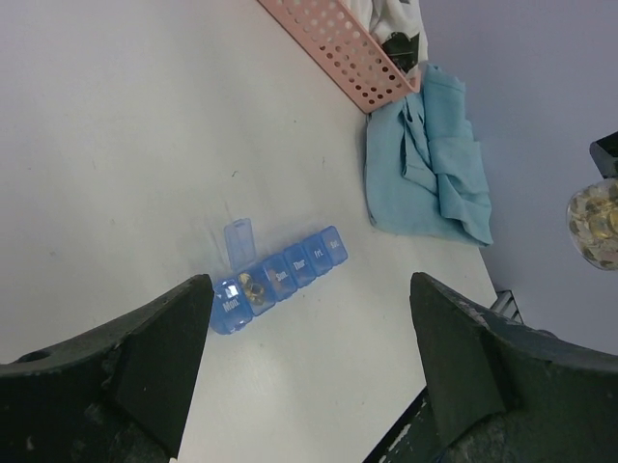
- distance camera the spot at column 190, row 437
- About 262mm.
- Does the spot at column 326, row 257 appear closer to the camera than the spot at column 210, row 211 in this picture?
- no
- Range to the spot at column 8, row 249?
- 221mm from the camera.
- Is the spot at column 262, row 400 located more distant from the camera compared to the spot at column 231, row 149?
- no
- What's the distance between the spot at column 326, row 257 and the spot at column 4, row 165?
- My estimate is 261mm.
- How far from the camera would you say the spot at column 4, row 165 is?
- About 231mm.
